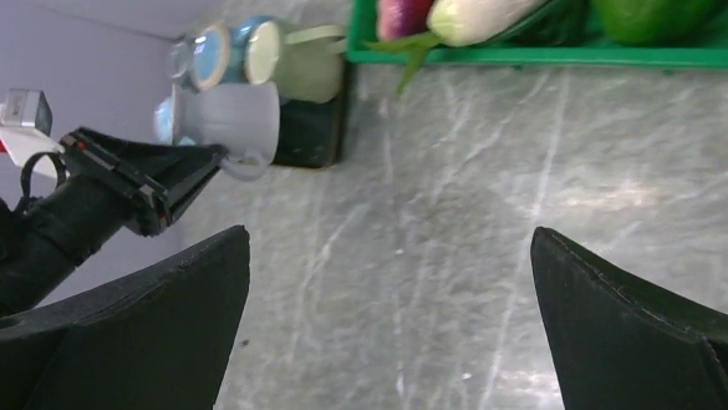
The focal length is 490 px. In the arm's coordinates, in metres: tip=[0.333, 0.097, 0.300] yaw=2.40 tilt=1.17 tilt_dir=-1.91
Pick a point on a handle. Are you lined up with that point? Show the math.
Handle: pixel (242, 171)
Going straight down, the gripper lands at: (667, 241)
Offset right in the picture: about -0.329 m
Offset up in the picture: about 0.066 m
Picture right, in the arm's axes = (cos(yaw), sin(yaw)) = (cos(2.40), sin(2.40)) = (-0.737, 0.675)
Picture up, in the arm's axes = (-sin(yaw), cos(yaw)) = (-0.675, -0.737)
Move = offset right * picture right + offset up * picture up = -0.329 * (-0.737, 0.675) + 0.066 * (-0.675, -0.737) = (0.198, -0.271) m
Goal = tip + move = (0.333, 0.097) + (0.198, -0.271) = (0.531, -0.174) m
Length of the move = sqrt(0.198^2 + (-0.271)^2) = 0.336 m
Lined up (within 0.02 m)? 0.336 >= 0.02, so no
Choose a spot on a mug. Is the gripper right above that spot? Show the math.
Mug: pixel (289, 55)
Going straight down, the gripper lands at: (667, 241)
Offset right in the picture: about -0.342 m
Offset up in the picture: about 0.203 m
Picture right, in the arm's axes = (cos(yaw), sin(yaw)) = (cos(2.40), sin(2.40)) = (-0.737, 0.675)
Picture up, in the arm's axes = (-sin(yaw), cos(yaw)) = (-0.675, -0.737)
Move = offset right * picture right + offset up * picture up = -0.342 * (-0.737, 0.675) + 0.203 * (-0.675, -0.737) = (0.115, -0.380) m
Goal = tip + move = (0.333, 0.097) + (0.115, -0.380) = (0.448, -0.283) m
Length of the move = sqrt(0.115^2 + (-0.380)^2) = 0.397 m
Lined up (within 0.02 m)? 0.397 >= 0.02, so no
